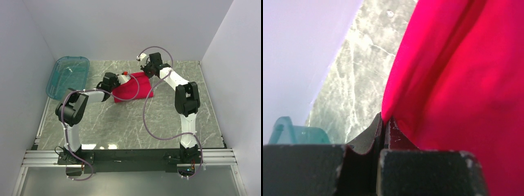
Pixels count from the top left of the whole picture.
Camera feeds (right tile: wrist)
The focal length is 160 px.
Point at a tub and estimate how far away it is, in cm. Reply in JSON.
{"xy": [287, 130], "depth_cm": 29.1}
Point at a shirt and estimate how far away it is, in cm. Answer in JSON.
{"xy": [459, 81], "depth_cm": 16.1}
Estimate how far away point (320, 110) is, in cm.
39.2
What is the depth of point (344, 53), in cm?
33.6
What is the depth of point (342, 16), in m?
0.31
